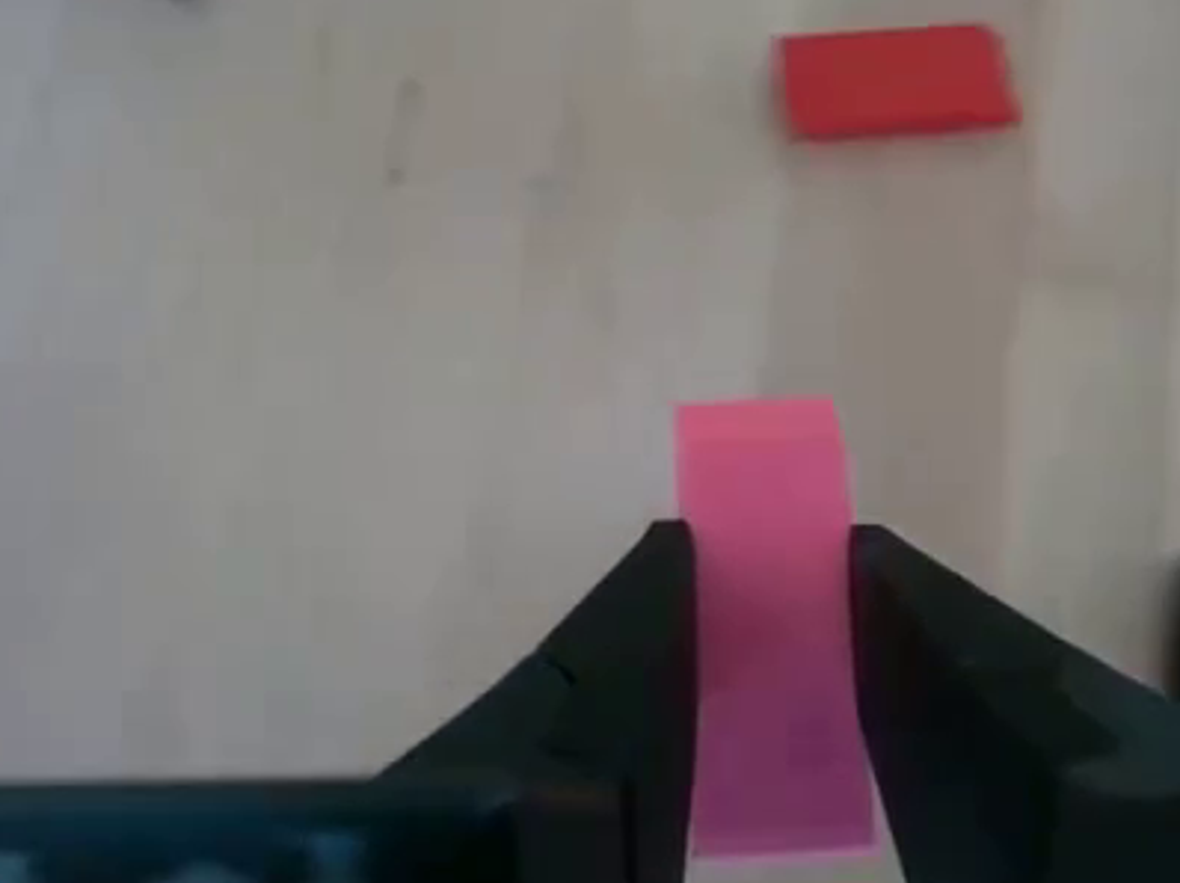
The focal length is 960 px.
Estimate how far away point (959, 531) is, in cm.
19.2
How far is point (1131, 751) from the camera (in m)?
0.060
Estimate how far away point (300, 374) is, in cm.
17.9
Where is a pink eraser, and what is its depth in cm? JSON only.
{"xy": [757, 490], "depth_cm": 10.6}
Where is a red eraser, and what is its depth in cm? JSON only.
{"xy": [899, 81], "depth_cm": 20.8}
